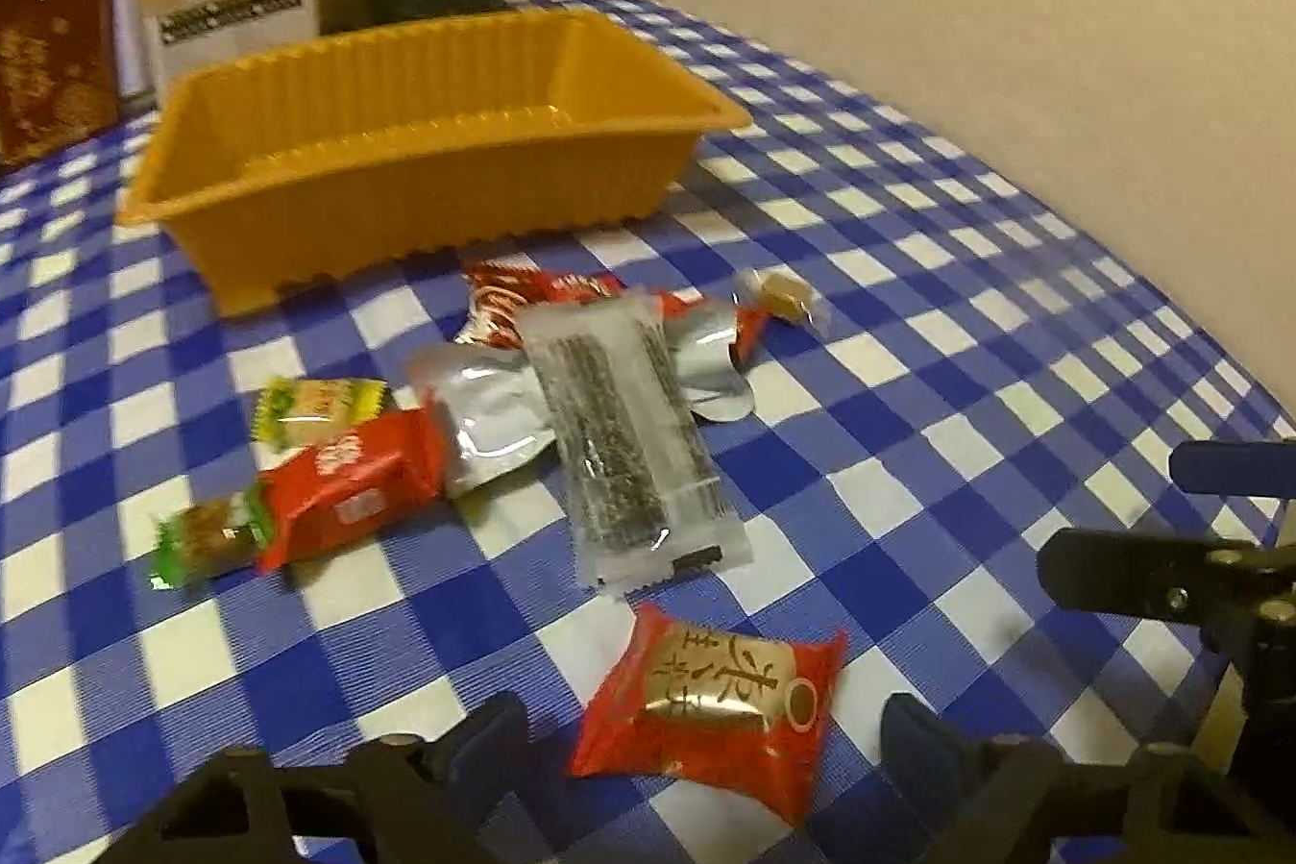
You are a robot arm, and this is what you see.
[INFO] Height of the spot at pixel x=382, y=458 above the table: 2.7cm
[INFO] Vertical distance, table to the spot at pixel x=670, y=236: 0.0cm
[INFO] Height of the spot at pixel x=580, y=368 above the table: 3.9cm
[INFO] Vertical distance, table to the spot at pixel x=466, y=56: 4.2cm
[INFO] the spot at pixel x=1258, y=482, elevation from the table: 6.8cm
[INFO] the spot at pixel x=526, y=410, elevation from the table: 1.7cm
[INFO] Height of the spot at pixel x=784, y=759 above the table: 2.6cm
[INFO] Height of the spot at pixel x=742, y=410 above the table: 0.0cm
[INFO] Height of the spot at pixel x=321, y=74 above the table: 4.5cm
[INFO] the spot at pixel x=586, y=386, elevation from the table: 3.7cm
